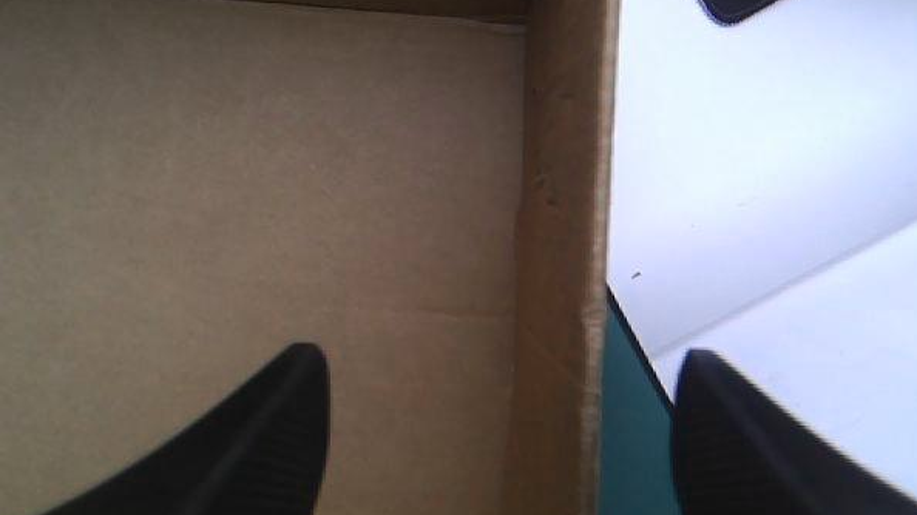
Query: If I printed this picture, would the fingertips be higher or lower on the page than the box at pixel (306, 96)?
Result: lower
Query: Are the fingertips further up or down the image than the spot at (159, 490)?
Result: up
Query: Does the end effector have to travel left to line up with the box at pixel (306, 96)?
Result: yes
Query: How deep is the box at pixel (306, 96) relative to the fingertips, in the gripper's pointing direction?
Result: 0.137 m
